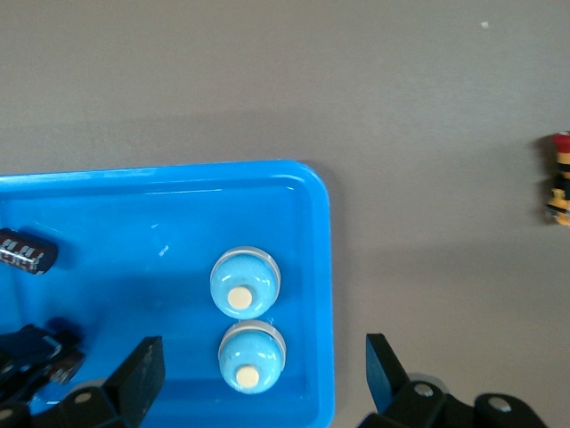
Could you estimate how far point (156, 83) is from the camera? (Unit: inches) 11.7 inches
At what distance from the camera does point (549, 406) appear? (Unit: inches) 13.4 inches
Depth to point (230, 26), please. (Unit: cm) 28.6 centimeters
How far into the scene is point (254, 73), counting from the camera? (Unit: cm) 29.2 centimeters
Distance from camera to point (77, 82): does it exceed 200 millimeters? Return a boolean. True
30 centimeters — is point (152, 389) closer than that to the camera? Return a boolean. True
